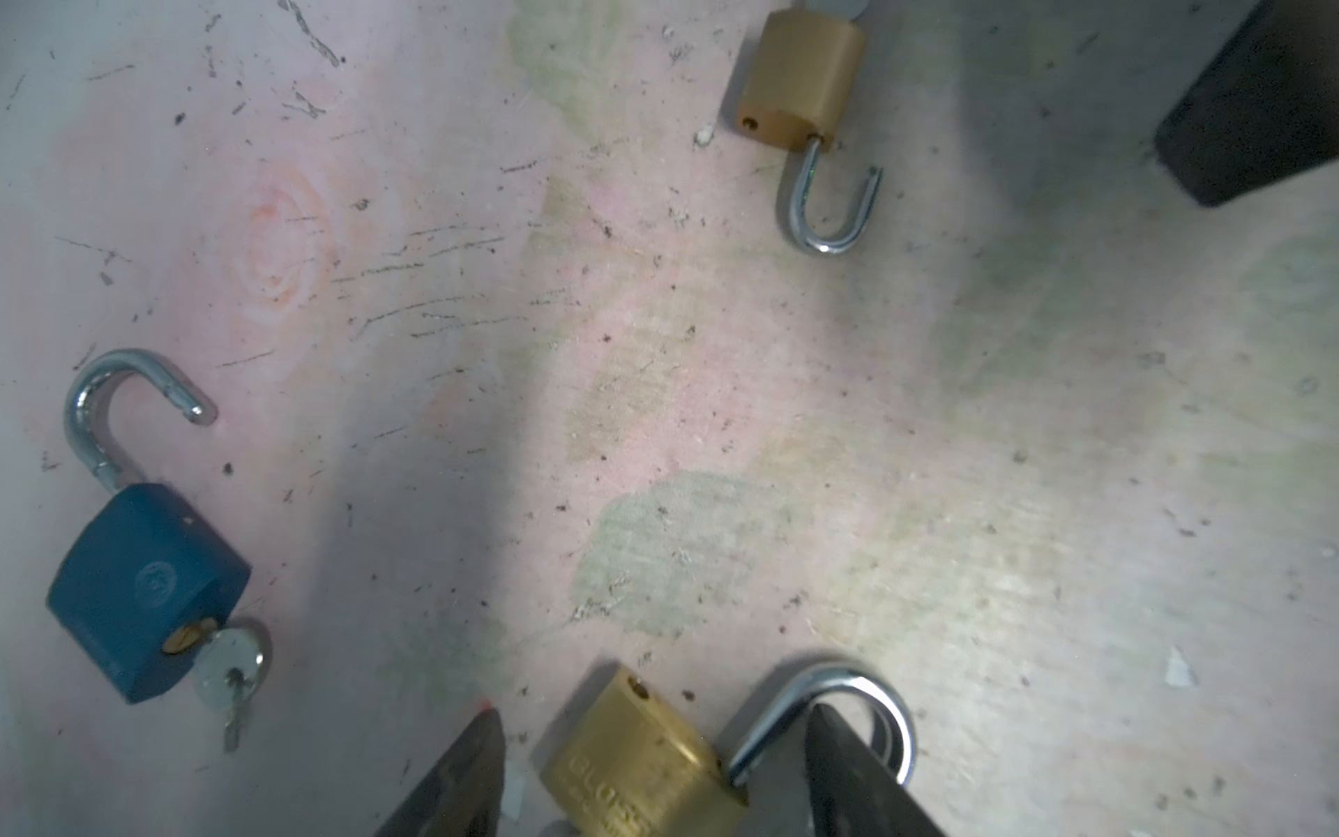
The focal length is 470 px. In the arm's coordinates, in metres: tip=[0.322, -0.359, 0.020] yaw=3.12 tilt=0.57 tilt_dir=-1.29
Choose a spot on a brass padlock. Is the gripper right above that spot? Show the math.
Brass padlock: pixel (636, 768)
Going straight down, the gripper lands at: (647, 729)
Error right in the image ~ -0.002 m
Error up in the image ~ -0.008 m
Image right, in the arm's axes = (cos(yaw), sin(yaw)) = (cos(3.12), sin(3.12)) = (-1.000, 0.022)
Image up, in the arm's axes = (-sin(yaw), cos(yaw)) = (-0.022, -1.000)
Move = error right * image right + error up * image up = -0.002 * (-1.000, 0.022) + (-0.008) * (-0.022, -1.000) = (0.002, 0.008) m
Target = tip + move = (0.322, -0.359) + (0.002, 0.008) = (0.324, -0.351) m
Length of the move = sqrt(0.002**2 + 0.008**2) = 0.008 m
Lined up (within 0.02 m)? 0.008 < 0.02, so yes
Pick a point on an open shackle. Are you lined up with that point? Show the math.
Open shackle: pixel (842, 671)
Going straight down, the gripper lands at: (647, 729)
Error right in the image ~ 0.040 m
Error up in the image ~ 0.010 m
Image right, in the arm's axes = (cos(yaw), sin(yaw)) = (cos(3.12), sin(3.12)) = (-1.000, 0.022)
Image up, in the arm's axes = (-sin(yaw), cos(yaw)) = (-0.022, -1.000)
Move = error right * image right + error up * image up = 0.040 * (-1.000, 0.022) + 0.010 * (-0.022, -1.000) = (-0.040, -0.009) m
Target = tip + move = (0.322, -0.359) + (-0.040, -0.009) = (0.282, -0.368) m
Length of the move = sqrt((-0.040)**2 + (-0.009)**2) = 0.041 m
Lined up (within 0.02 m)? 0.041 >= 0.02, so no
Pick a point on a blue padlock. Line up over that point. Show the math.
Blue padlock: pixel (144, 580)
Going straight down, the gripper lands at: (647, 729)
Error right in the image ~ -0.122 m
Error up in the image ~ 0.025 m
Image right, in the arm's axes = (cos(yaw), sin(yaw)) = (cos(3.12), sin(3.12)) = (-1.000, 0.022)
Image up, in the arm's axes = (-sin(yaw), cos(yaw)) = (-0.022, -1.000)
Move = error right * image right + error up * image up = -0.122 * (-1.000, 0.022) + 0.025 * (-0.022, -1.000) = (0.121, -0.028) m
Target = tip + move = (0.322, -0.359) + (0.121, -0.028) = (0.443, -0.387) m
Length of the move = sqrt(0.121**2 + (-0.028)**2) = 0.124 m
Already lined up (within 0.02 m)? 0.124 >= 0.02, so no
